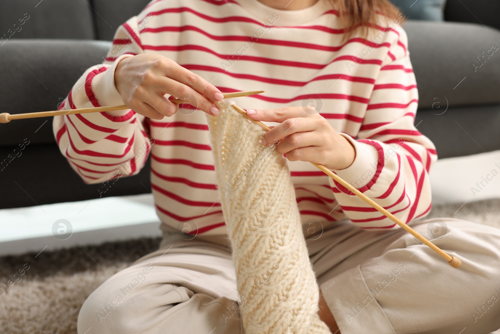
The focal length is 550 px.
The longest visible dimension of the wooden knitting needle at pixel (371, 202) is three hundred twenty millimetres.
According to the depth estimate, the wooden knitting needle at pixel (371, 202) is six hundred thirty millimetres from the camera.
